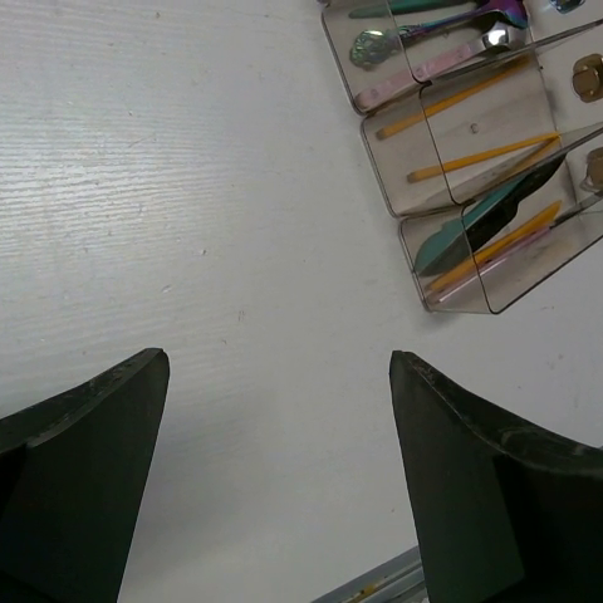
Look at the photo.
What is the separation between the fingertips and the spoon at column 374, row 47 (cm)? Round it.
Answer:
Approx. 25 centimetres
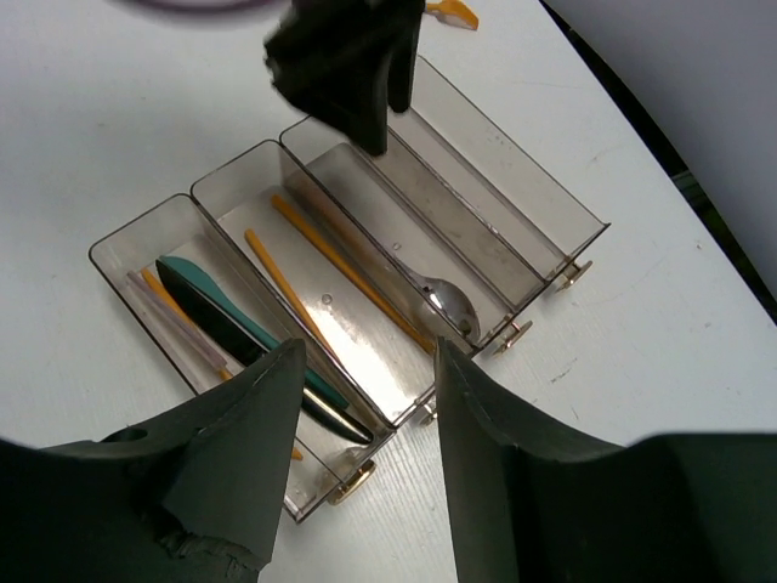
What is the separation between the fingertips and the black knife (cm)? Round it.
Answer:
Approx. 24 centimetres
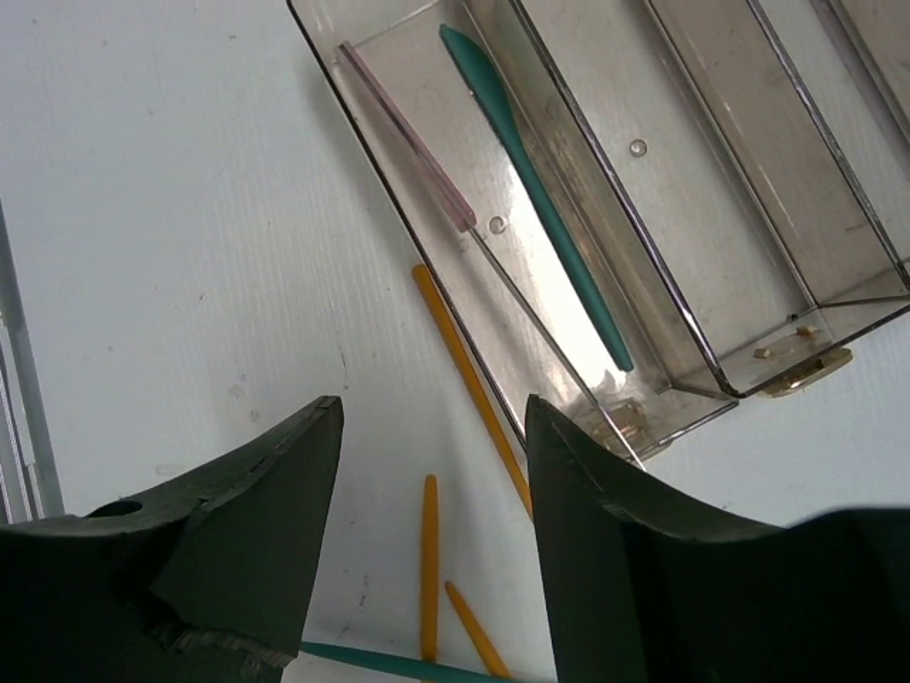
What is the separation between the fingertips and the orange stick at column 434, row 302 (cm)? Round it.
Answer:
Approx. 13 centimetres
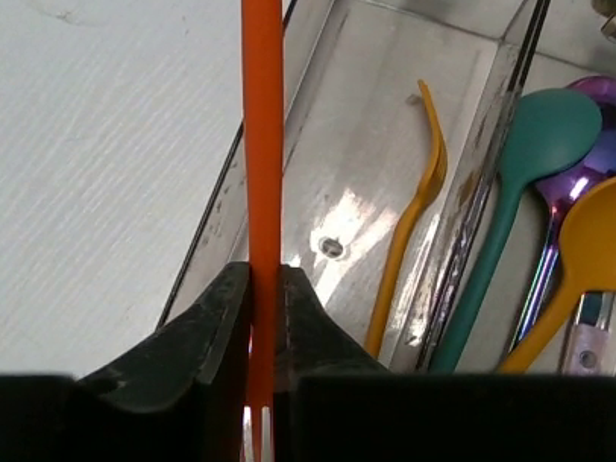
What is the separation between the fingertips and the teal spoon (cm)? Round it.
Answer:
Approx. 14 centimetres
